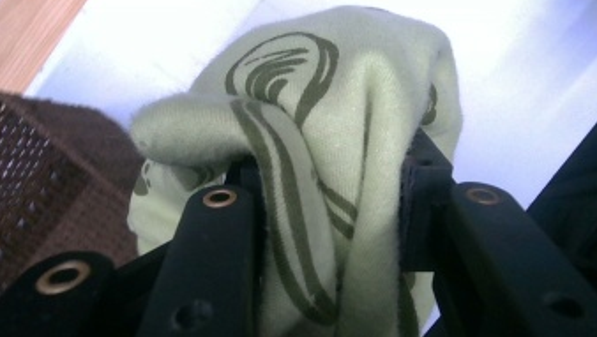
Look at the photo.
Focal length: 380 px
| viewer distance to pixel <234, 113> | 8.9 cm |
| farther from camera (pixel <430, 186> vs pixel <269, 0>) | Pixel <269, 0> |
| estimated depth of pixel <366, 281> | 8.3 cm |
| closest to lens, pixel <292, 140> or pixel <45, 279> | Pixel <45, 279> |
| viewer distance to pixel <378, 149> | 8.3 cm |
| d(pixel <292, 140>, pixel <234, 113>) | 1.6 cm |
